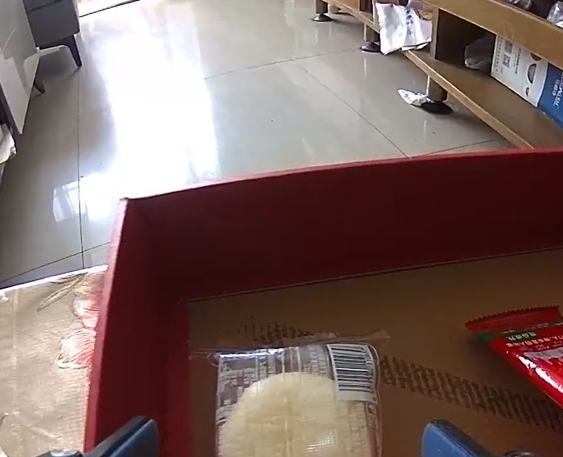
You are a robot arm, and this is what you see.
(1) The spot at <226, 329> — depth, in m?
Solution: 0.246
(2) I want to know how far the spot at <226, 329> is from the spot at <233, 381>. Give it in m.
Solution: 0.073
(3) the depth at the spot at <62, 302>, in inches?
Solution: 10.6
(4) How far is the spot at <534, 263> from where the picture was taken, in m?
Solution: 0.261
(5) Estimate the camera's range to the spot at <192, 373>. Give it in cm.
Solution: 22.7
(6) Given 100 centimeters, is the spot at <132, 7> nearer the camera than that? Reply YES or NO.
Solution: NO
